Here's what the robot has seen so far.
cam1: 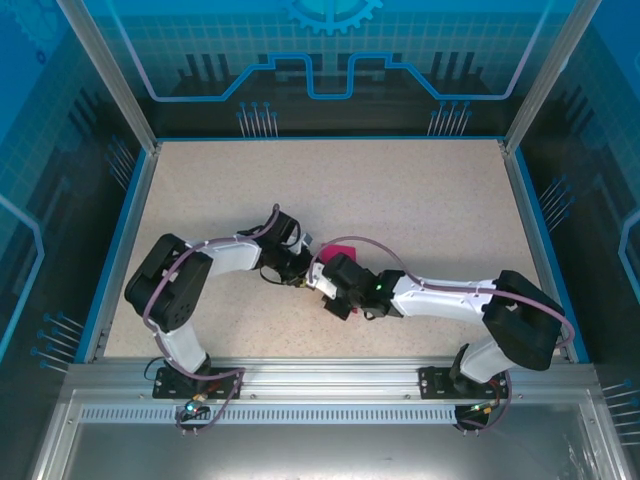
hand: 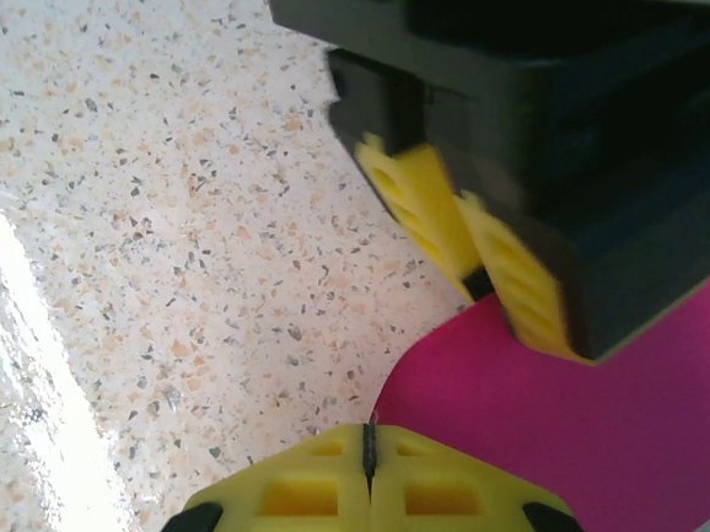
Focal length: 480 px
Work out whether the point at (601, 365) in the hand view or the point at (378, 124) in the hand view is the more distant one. The point at (601, 365) in the hand view, it's more distant.
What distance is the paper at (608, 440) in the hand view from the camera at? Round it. Somewhere near 14 cm.
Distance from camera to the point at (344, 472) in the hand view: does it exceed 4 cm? yes
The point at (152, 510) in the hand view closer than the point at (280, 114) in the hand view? yes
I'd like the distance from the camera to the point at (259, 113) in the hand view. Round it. About 15 cm from the camera.
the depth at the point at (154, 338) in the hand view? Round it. Approximately 14 cm.
